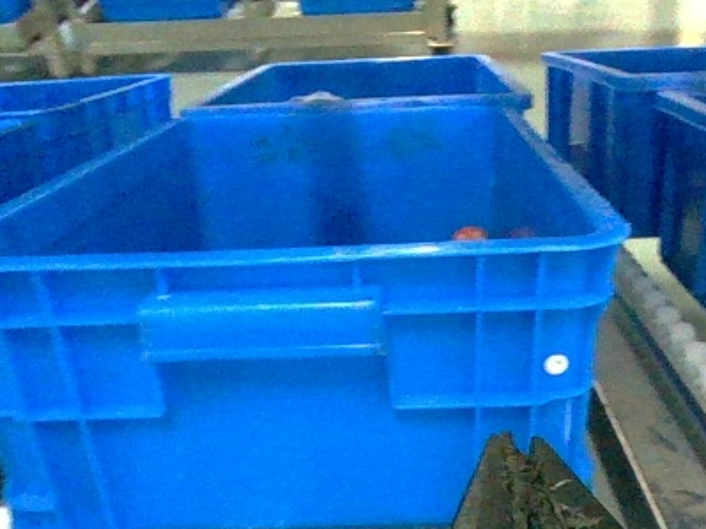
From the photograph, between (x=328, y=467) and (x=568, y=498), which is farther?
(x=328, y=467)

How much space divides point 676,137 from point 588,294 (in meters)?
0.422

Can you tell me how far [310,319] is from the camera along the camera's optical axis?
29.1 centimetres

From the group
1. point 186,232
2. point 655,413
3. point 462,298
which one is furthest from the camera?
point 186,232

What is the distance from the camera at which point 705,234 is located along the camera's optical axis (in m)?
0.580

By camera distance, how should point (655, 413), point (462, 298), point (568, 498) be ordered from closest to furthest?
1. point (568, 498)
2. point (462, 298)
3. point (655, 413)

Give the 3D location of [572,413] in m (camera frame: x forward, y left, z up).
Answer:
(0.318, -0.102, -0.069)

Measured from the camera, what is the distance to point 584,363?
310mm

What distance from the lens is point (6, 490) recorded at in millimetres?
360

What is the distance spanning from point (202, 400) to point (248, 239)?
1.380 feet

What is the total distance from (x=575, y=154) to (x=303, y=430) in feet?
2.327

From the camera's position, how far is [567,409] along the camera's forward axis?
0.315 meters

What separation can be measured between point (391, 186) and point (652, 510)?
1.435 feet

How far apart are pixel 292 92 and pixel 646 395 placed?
77.3cm

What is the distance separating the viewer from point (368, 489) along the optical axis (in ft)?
1.095

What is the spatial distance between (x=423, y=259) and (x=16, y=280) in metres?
0.174

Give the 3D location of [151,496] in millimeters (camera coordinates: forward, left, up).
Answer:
(347, 99, -115)

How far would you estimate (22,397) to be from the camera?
13.00 inches

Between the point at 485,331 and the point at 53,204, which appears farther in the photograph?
the point at 53,204

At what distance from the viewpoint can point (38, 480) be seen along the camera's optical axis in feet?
1.149

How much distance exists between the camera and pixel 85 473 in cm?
34.3

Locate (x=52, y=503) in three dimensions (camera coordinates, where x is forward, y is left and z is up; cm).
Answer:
(34.8, 14.7, -11.8)

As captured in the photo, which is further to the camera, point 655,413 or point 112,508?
point 655,413
